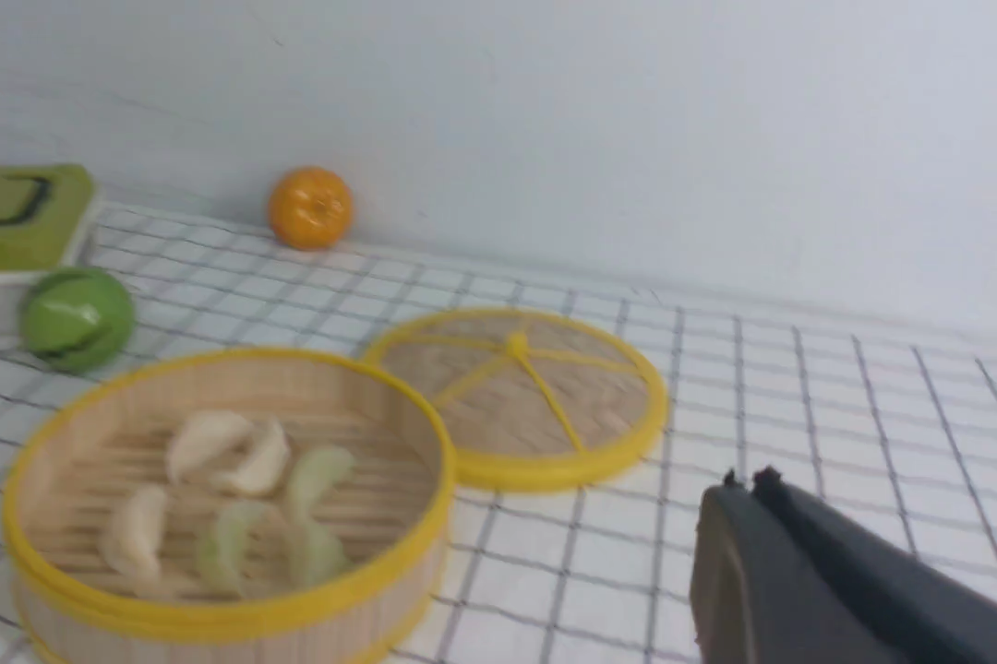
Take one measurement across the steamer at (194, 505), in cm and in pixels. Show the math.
True size ≈ 21.3 cm
Edges: (2, 505), (452, 505)
Size in pixels = 452 - 2 = 450 px
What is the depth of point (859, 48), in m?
0.612
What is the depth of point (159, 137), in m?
0.829
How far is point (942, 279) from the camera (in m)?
0.681
